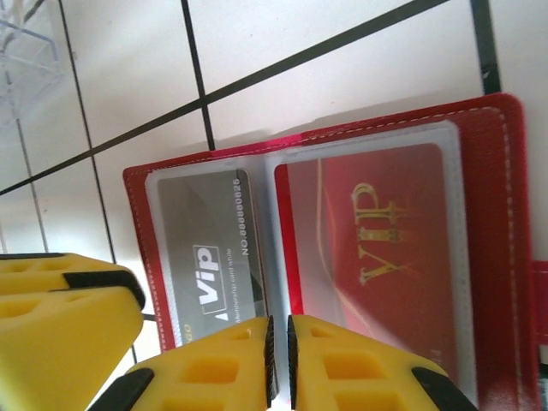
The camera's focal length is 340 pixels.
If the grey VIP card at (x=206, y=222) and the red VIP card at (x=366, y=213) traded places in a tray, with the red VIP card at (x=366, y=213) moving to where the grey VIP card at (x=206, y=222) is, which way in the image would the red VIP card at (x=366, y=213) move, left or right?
left
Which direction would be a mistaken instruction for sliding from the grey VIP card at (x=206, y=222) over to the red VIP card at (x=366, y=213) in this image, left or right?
left
